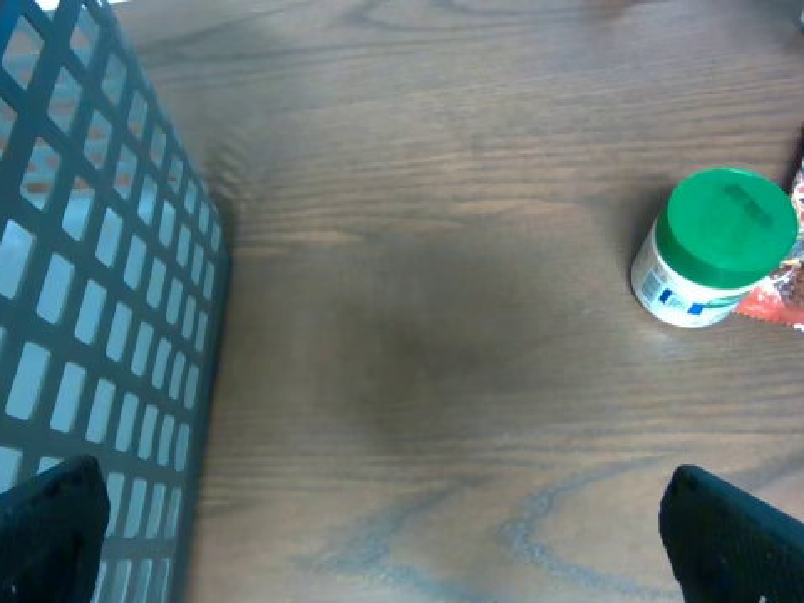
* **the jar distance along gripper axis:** 20.1 centimetres
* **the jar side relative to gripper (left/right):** Right
